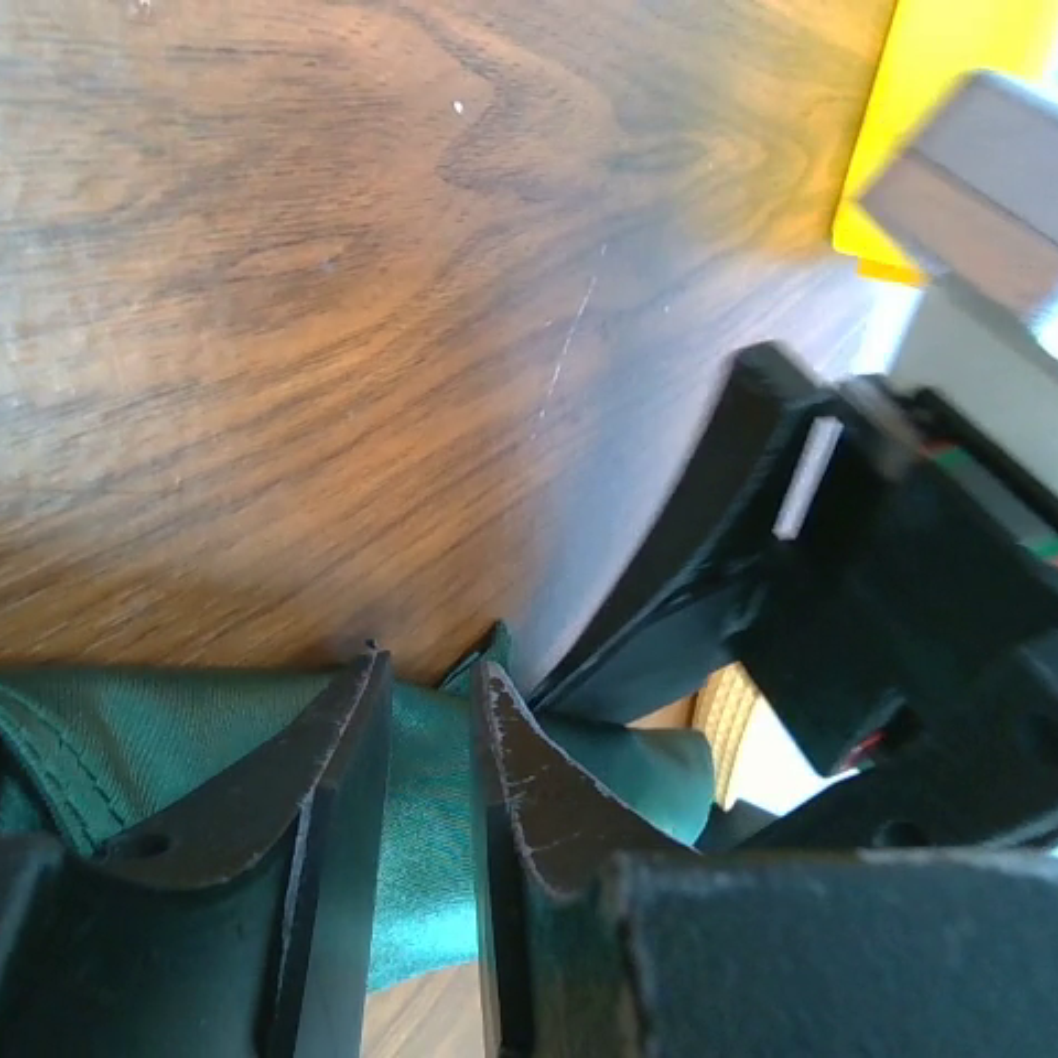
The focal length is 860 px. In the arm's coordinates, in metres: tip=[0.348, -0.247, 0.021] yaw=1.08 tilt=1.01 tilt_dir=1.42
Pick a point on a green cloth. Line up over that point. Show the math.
Green cloth: at (67, 750)
Where the gripper would land: (367, 650)
Error right in the image ~ -0.060 m
Error up in the image ~ 0.031 m (measured in the arm's xy plane; from this camera angle, the point appears below the landing spot)
Image right, in the arm's axes = (cos(yaw), sin(yaw)) = (cos(1.08), sin(1.08)) = (0.471, 0.882)
Image up, in the arm's axes = (-sin(yaw), cos(yaw)) = (-0.882, 0.471)
Move = error right * image right + error up * image up = -0.060 * (0.471, 0.882) + 0.031 * (-0.882, 0.471) = (-0.056, -0.038) m
Target = tip + move = (0.348, -0.247) + (-0.056, -0.038) = (0.292, -0.285) m
Length of the move = sqrt((-0.056)**2 + (-0.038)**2) = 0.068 m
Lined up already (within 0.02 m)? 0.068 >= 0.02, so no
